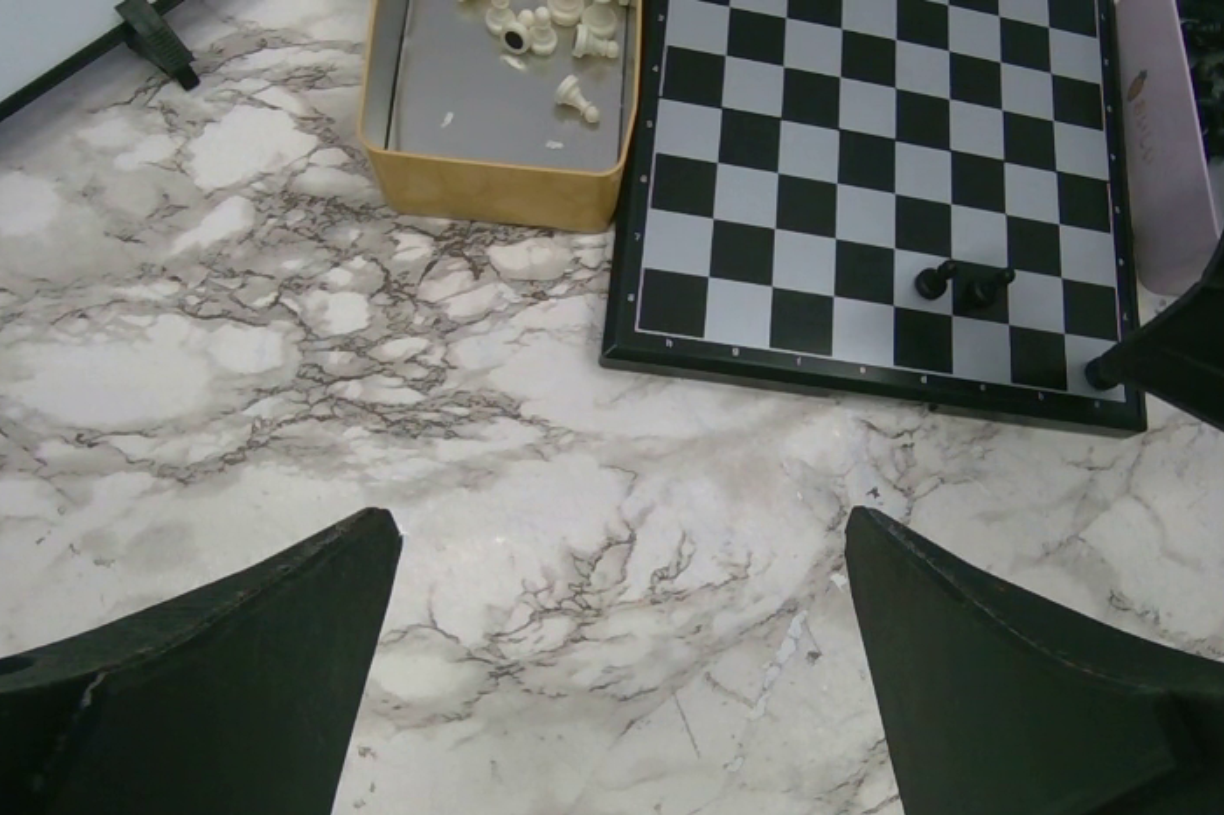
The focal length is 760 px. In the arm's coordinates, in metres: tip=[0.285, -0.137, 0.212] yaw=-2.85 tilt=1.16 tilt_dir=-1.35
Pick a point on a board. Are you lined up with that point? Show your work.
Board: at (878, 139)
Spot straight below the gripper: (569, 596)
Offset right in the picture ≈ 0.155 m
Offset up in the picture ≈ 0.235 m
Picture right, in the arm's axes = (cos(yaw), sin(yaw)) = (cos(-2.85), sin(-2.85)) = (-0.958, -0.287)
Picture up, in the arm's axes = (-sin(yaw), cos(yaw)) = (0.287, -0.958)
Move = offset right × picture right + offset up × picture up = 0.155 × (-0.958, -0.287) + 0.235 × (0.287, -0.958) = (-0.081, -0.270) m
New position = tip + move = (0.285, -0.137) + (-0.081, -0.270) = (0.204, -0.407) m
Distance to move = √((-0.081)² + (-0.270)²) = 0.282 m
Lined up (within 0.02 m)? 0.282 ≥ 0.02, so no
